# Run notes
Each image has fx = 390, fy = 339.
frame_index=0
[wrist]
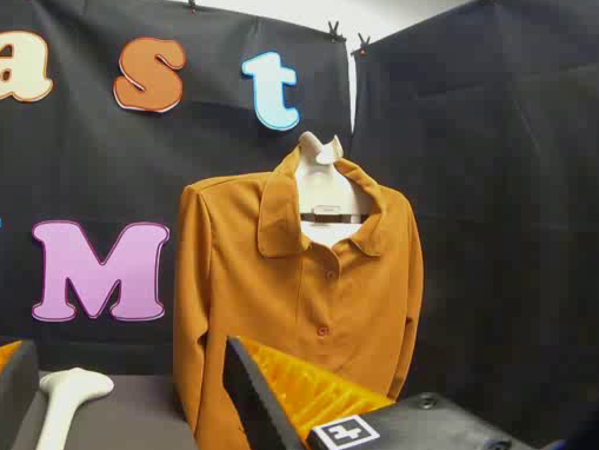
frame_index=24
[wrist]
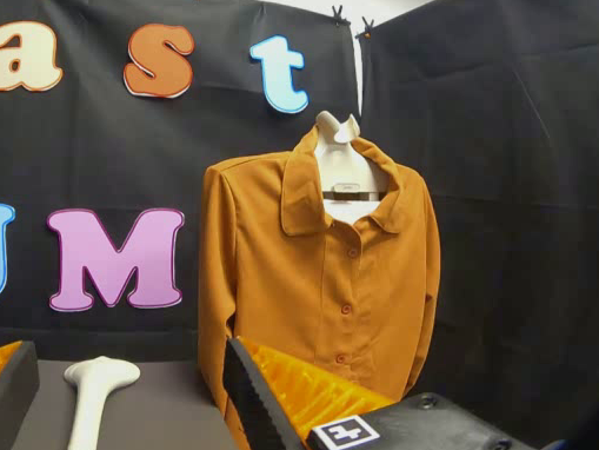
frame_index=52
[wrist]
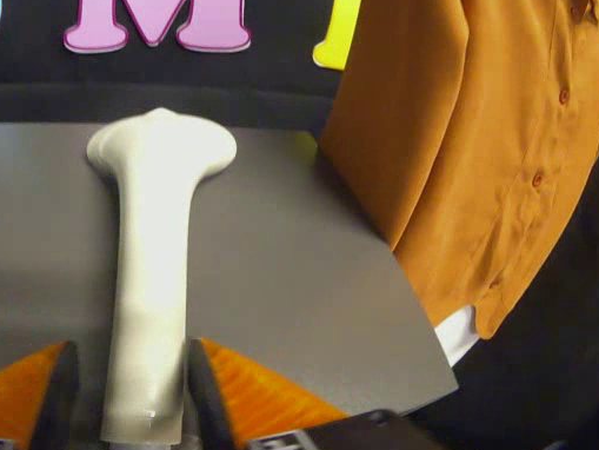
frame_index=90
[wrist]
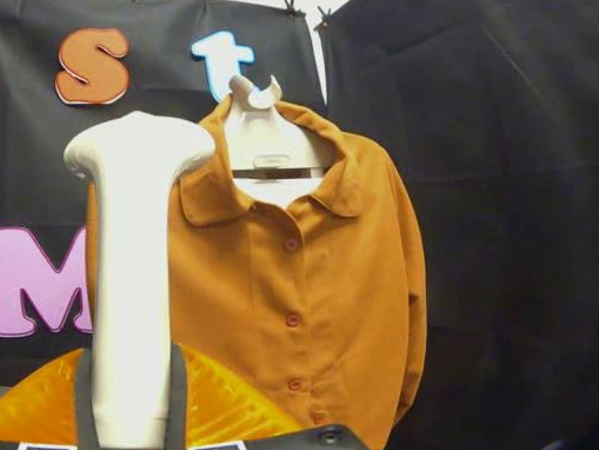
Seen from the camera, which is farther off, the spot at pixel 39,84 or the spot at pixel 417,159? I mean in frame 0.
the spot at pixel 417,159
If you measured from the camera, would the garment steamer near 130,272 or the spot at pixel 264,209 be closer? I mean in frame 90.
the garment steamer near 130,272
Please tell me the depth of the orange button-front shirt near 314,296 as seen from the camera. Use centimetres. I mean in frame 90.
~44.2cm
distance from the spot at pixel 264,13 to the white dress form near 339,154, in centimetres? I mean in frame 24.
~92.4cm
